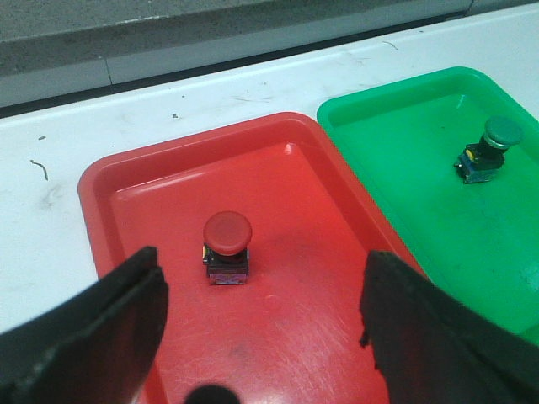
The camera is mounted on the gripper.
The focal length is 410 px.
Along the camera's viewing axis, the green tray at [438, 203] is forty-six centimetres out.
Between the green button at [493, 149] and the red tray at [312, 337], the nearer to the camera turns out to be the red tray.
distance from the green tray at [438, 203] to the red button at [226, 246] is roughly twenty-six centimetres
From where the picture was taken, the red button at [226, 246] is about thirty-two centimetres away.
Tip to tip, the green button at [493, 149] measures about eight centimetres.
